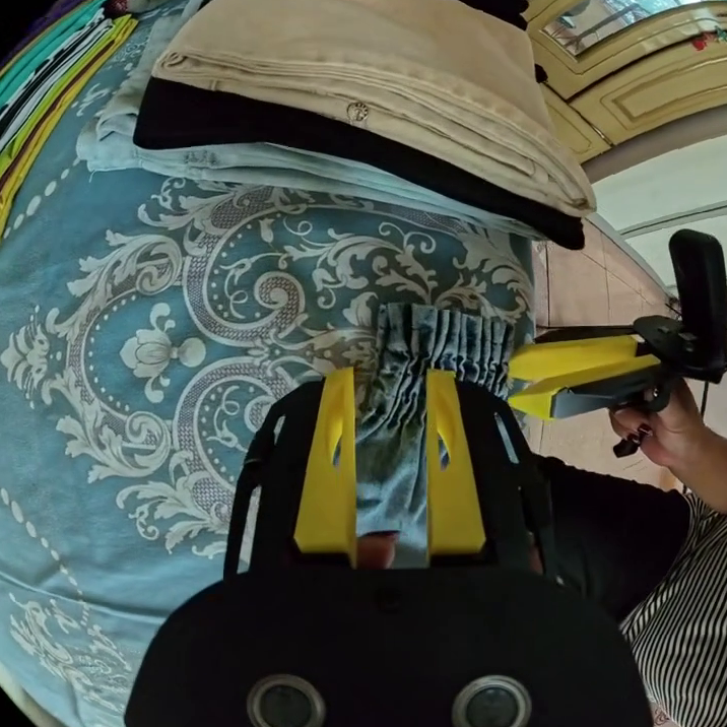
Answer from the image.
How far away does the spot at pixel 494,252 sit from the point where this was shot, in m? 0.284m
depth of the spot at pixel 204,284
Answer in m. 0.205m
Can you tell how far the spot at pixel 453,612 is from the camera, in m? 0.040m
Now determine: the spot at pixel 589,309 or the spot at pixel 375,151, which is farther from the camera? the spot at pixel 589,309
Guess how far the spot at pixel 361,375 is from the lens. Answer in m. 0.237m
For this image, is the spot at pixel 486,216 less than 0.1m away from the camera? no
